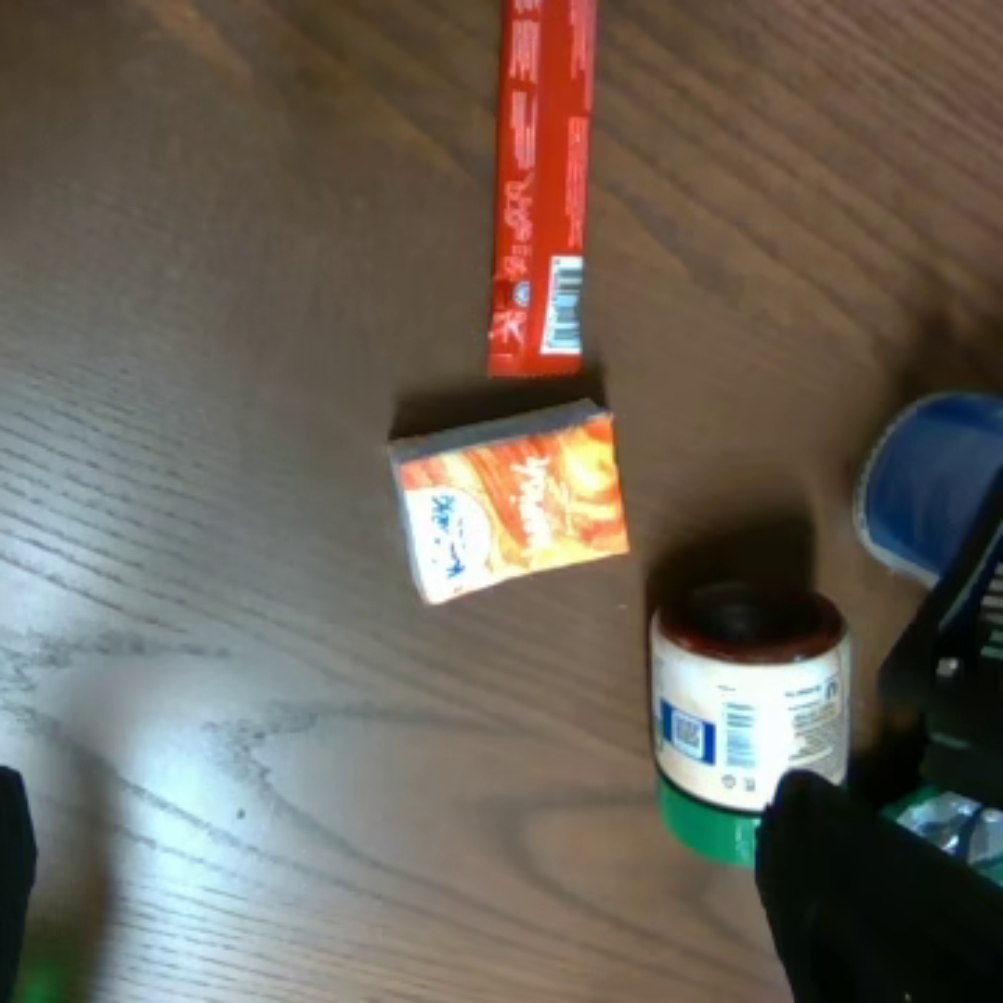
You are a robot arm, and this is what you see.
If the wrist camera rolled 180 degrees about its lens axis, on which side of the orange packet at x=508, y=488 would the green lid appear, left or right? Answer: Left
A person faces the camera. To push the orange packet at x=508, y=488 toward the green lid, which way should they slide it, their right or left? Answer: Left
